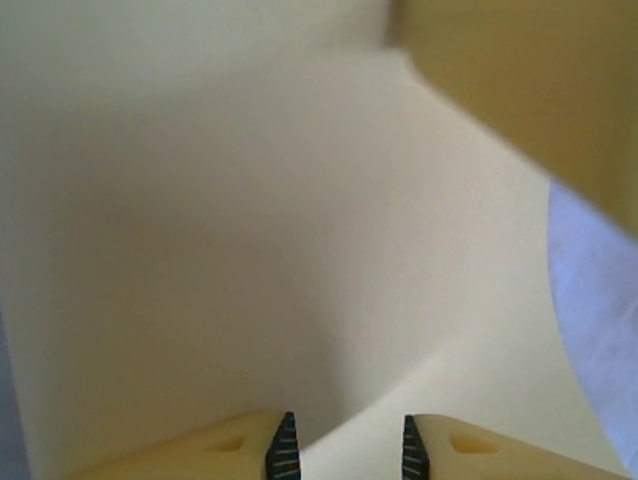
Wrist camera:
> I need to know which of the spot at [624, 466] and the paper at [243, 149] is farther from the camera.
spot at [624, 466]
> Estimate how far the paper at [243, 149] lies from the spot at [362, 72] in the physical scene. (Unit: cm) A rough figure will do.
2
> How far from the camera would you say the spot at [135, 2] is in cm? A rough figure will do.
7
> From this vantage point, how far off is the spot at [215, 138] in cm? A rough figure will do.
8
> the depth at the spot at [362, 72] in cm? A rough figure will do.
9
> How far apart, point to point, are the spot at [524, 94] and the spot at [215, 138] in cm? A rough figure will do.
4
> how far is the spot at [351, 430] from the spot at [624, 466] in real life
(Unit: cm) A rough figure will do.
9
> Work out how far the spot at [135, 2] is from the spot at [527, 471]. (Unit: cm) A rough figure will do.
7
